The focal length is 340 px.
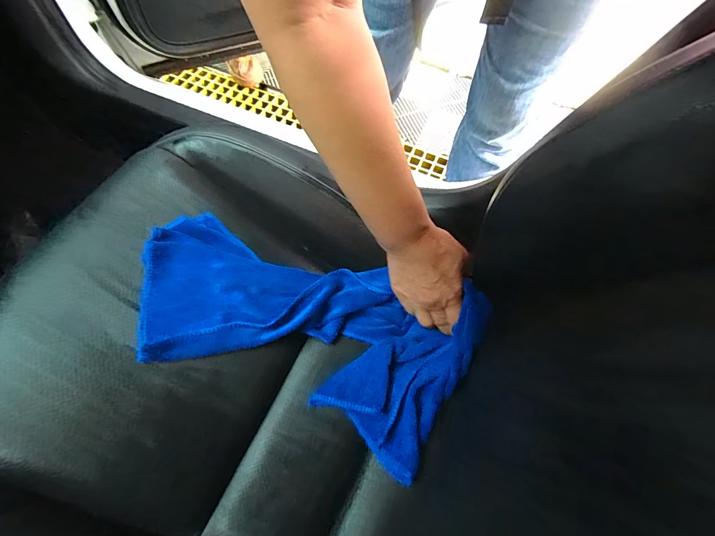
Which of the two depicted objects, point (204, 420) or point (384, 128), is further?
point (204, 420)

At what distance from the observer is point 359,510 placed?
344mm

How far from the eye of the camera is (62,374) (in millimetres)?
313

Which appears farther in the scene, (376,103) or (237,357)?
(237,357)

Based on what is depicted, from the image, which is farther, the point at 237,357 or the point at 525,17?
the point at 525,17

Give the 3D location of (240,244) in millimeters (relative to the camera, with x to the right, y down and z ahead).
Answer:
(-139, -28, 400)

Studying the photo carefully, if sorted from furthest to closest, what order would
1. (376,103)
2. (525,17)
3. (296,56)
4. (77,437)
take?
(525,17) → (77,437) → (376,103) → (296,56)

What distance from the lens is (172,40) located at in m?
0.663

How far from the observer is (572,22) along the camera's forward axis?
1.373 ft

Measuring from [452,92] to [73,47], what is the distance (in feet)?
3.711

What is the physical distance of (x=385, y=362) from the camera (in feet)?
1.264

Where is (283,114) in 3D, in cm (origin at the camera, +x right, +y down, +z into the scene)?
(-25.8, -53.3, 116.9)

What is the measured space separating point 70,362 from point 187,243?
15.2cm

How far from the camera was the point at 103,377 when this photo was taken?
32.4 centimetres

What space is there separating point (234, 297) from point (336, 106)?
231 mm

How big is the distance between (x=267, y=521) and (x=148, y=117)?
2.539 ft

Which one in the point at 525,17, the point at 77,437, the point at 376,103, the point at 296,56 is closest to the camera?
the point at 296,56

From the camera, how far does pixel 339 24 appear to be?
247mm

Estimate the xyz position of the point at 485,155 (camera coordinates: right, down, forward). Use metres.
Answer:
(0.246, -0.216, 0.649)

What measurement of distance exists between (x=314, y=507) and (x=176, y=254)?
299 mm

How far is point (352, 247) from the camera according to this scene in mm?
472

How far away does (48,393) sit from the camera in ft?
1.003

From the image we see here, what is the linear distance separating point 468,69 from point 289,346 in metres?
1.283
